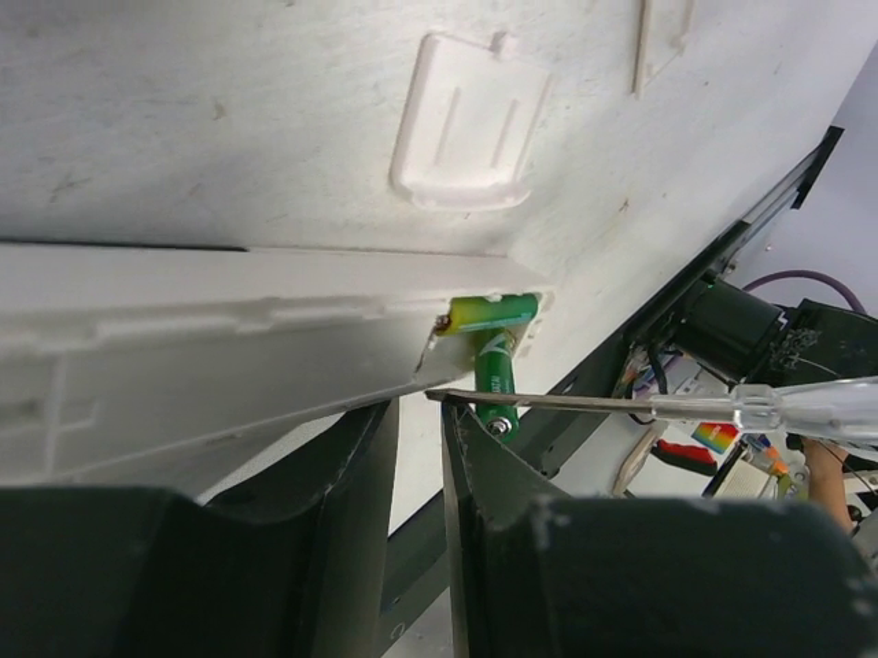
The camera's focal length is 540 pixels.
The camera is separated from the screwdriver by 9.6 centimeters.
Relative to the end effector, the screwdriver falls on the right.
